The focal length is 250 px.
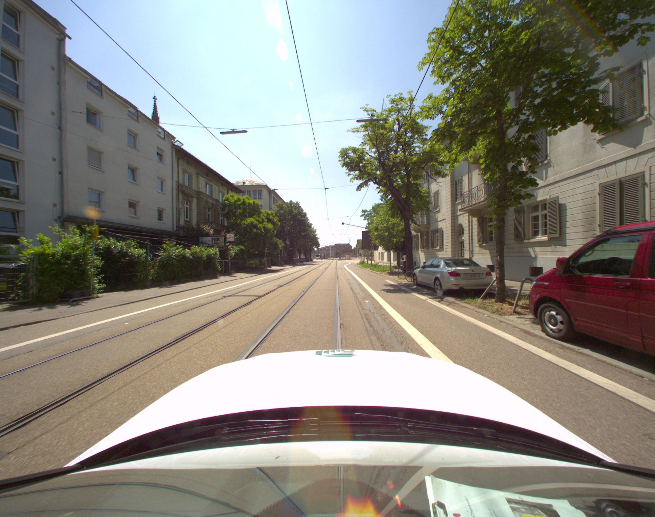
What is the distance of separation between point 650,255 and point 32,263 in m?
16.1

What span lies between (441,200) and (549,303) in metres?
17.9

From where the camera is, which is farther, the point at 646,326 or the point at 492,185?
the point at 492,185

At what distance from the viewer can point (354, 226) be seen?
115 ft

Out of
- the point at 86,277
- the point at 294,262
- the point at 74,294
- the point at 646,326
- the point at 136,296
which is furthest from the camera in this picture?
the point at 294,262

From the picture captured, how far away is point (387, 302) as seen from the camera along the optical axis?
8.41 metres

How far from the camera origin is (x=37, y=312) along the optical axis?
8.05m

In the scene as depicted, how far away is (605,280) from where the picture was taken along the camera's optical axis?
360cm

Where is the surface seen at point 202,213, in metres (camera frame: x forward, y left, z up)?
(30.26, 16.00, 5.28)

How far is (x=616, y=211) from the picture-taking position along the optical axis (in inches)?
315

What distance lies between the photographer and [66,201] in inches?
604

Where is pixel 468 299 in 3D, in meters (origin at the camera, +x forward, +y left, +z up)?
(8.20, -4.55, -1.40)

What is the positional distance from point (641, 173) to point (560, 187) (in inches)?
108

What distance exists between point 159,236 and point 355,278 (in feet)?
62.9

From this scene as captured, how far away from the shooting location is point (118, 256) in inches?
553

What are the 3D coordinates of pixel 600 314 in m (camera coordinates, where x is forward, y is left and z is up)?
(3.69, -4.04, -0.86)

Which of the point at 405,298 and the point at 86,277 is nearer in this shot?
the point at 405,298

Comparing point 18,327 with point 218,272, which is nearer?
point 18,327

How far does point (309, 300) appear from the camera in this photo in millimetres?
8946

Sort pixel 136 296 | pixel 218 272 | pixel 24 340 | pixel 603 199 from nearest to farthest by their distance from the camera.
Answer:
pixel 24 340, pixel 603 199, pixel 136 296, pixel 218 272

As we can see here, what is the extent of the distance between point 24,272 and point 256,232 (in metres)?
21.0

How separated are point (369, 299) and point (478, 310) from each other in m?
3.35

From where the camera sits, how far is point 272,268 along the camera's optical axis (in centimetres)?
3941
